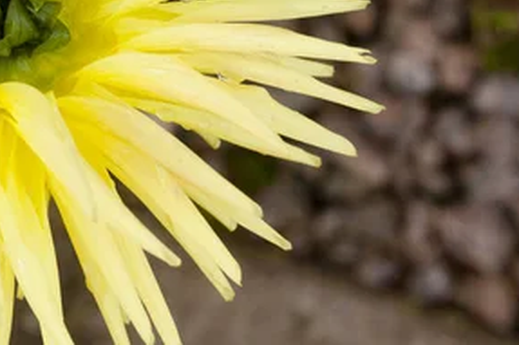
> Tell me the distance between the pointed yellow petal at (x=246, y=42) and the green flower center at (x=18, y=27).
Roughly 3.7 cm in a straight line.
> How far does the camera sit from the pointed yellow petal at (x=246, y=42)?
26.6 cm, roughly.
